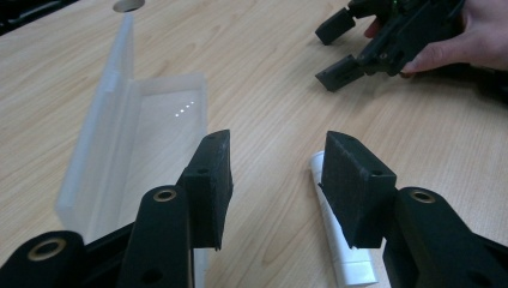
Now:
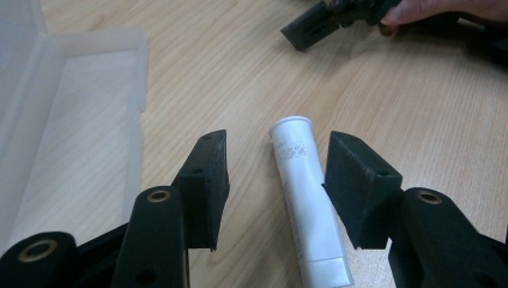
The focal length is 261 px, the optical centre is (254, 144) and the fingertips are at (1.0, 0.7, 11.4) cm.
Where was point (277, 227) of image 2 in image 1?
[316, 237]
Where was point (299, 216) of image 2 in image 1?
[335, 228]
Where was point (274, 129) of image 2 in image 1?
[314, 158]
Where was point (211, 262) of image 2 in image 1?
[265, 262]
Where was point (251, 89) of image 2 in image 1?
[291, 124]
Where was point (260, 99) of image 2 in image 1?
[299, 132]
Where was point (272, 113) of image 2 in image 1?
[309, 144]
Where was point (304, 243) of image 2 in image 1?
[339, 248]
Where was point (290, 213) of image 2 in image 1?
[326, 226]
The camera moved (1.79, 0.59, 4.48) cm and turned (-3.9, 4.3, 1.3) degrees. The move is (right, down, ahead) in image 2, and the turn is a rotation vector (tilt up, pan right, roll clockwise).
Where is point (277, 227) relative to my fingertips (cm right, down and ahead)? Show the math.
Same point in image 1: (316, 237)
Lens distortion: small
Corrected for the turn = (316, 237) rotated by (3.9, -4.3, -1.3) degrees = (296, 215)
Disparity in x = 296 − 277 = 19 px
Pixels from centre = 296 − 254 = 42 px
Depth = (focal length × move right − pixels from centre × move ahead) / disparity = (261 × 1.79 − 42 × 4.48) / 19 = (467.19 − 188.16) / 19 = 279.03 / 19 = 14.7 cm
Right of the camera = (x − centre x) × depth / focal length = (277 − 254) × 14.7 / 261 = 1.3 cm
Down from the camera = (y − centre y) × depth / focal length = (227 − 144) × 14.7 / 261 = 4.7 cm
From the fingertips = (right, down, depth) − fingertips = (1.3, 4.7, 14.7) − (1.0, 0.7, 11.4) = (0.3, 4.0, 3.3) cm
If I closed now, would that point be between the fingertips? no
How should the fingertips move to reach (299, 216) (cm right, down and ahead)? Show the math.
Same point in image 1: (335, 228)
Lens distortion: small
Corrected for the turn = (335, 228) rotated by (3.9, -4.3, -1.3) degrees = (314, 206)
Disparity in x = 314 − 299 = 15 px
Pixels from centre = 314 − 254 = 60 px
Depth = (focal length × move right − pixels from centre × move ahead) / disparity = (261 × 1.79 − 60 × 4.48) / 15 = (467.19 − 268.8) / 15 = 198.39 / 15 = 13.2 cm
Right of the camera = (x − centre x) × depth / focal length = (299 − 254) × 13.2 / 261 = 2.3 cm
Down from the camera = (y − centre y) × depth / focal length = (216 − 144) × 13.2 / 261 = 3.6 cm
From the fingertips = (right, down, depth) − fingertips = (2.3, 3.6, 13.2) − (1.0, 0.7, 11.4) = (1.3, 2.9, 1.8) cm
If I closed now, would that point be between the fingertips? no
